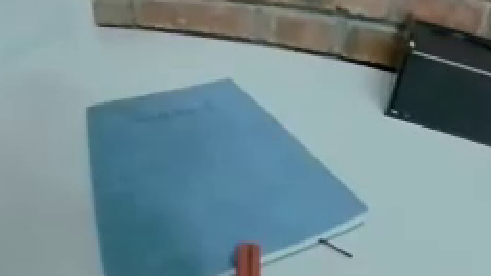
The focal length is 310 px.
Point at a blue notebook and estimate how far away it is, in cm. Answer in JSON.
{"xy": [193, 172], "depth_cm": 22.3}
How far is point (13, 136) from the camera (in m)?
0.263
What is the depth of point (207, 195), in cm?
20.5
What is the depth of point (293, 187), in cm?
20.8
